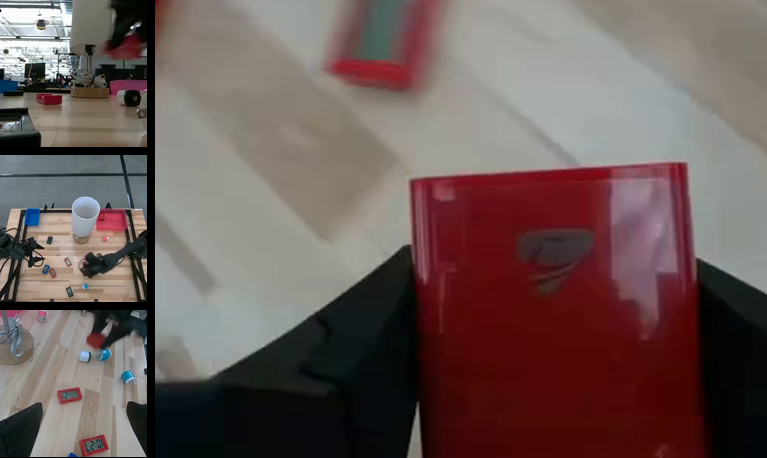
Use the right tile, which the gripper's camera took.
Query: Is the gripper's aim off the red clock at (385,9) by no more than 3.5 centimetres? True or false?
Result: False
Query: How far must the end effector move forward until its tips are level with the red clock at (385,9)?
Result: 13.8 centimetres.
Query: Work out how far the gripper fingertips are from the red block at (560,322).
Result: It measures 2.5 centimetres.
